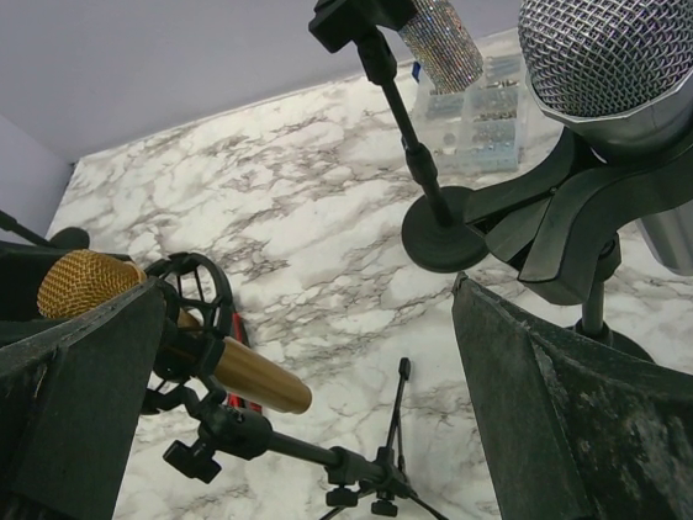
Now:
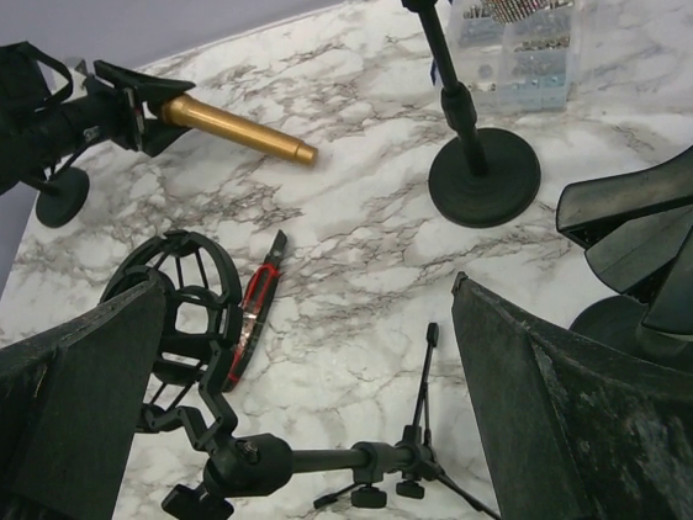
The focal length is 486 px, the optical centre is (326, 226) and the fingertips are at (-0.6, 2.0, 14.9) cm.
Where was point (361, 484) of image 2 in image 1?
[334, 485]
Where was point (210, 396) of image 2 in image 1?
[204, 375]
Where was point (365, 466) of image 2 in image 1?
[338, 466]
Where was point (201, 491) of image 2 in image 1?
[195, 448]
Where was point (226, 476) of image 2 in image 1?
[216, 430]
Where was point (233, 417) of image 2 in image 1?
[223, 391]
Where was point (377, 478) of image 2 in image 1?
[350, 480]
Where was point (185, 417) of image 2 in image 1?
[183, 395]
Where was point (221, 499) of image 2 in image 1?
[211, 454]
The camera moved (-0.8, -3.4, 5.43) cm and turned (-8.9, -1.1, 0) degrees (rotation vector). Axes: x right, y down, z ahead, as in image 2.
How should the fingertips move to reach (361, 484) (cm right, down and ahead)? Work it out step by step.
In image 1: (334, 485)
Lens distortion: small
Without the rotation = (334, 485) rotated by (8.9, 1.1, 0) degrees = (343, 395)
Parallax in y = 395 − 484 = -89 px
Pixels from centre = 395 − 226 = 169 px
Depth = (focal length × move down − pixels from centre × move ahead) ÷ parallax = (486 × (-3.4) − 169 × 5.43) ÷ (-89) = (-1652.4 − 917.67) ÷ (-89) = -2570.07 ÷ (-89) = 28.9 cm
Right of the camera ≈ 2.1 cm
Down from the camera ≈ 15.5 cm
From the fingertips = (right, down, depth) − fingertips = (2.1, 15.5, 28.9) − (-0.6, 2.0, 14.9) = (2.7, 13.5, 14.0) cm
Is that point where the fingertips would close? no
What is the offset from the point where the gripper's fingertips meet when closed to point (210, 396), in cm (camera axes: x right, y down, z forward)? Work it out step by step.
In image 1: (204, 375)
Lens distortion: small
Without the rotation = (204, 375) rotated by (8.9, 1.1, 0) degrees = (218, 295)
Parallax in y = 295 − 396 = -101 px
Pixels from centre = 295 − 226 = 69 px
Depth = (focal length × move down − pixels from centre × move ahead) ÷ parallax = (486 × (-3.4) − 69 × 5.43) ÷ (-101) = (-1652.4 − 374.67) ÷ (-101) = -2027.07 ÷ (-101) = 20.1 cm
Right of the camera = (x − centre x) × depth ÷ focal length = (210 − 326) × 20.1 ÷ 486 = -4.8 cm
Down from the camera = (y − centre y) × depth ÷ focal length = (396 − 226) × 20.1 ÷ 486 = 7.0 cm
From the fingertips = (right, down, depth) − fingertips = (-4.8, 7.0, 20.1) − (-0.6, 2.0, 14.9) = (-4.2, 5.0, 5.2) cm
Is that point where the fingertips would close? no
